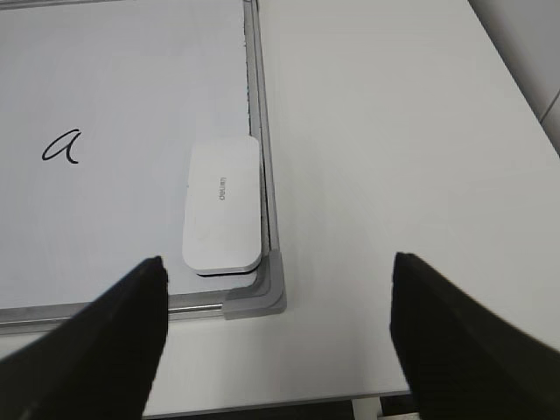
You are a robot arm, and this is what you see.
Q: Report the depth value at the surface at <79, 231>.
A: ~358 mm.
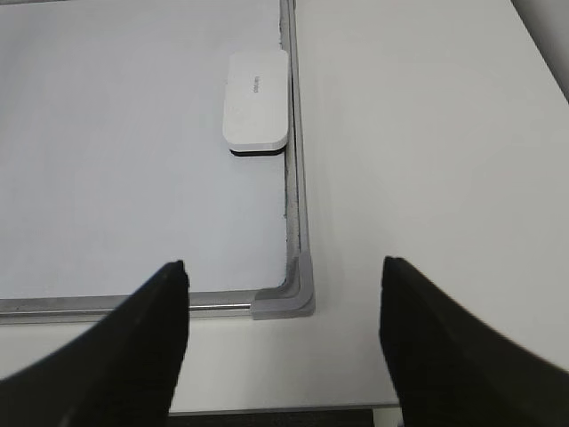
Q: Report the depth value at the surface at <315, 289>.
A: ~332 mm.
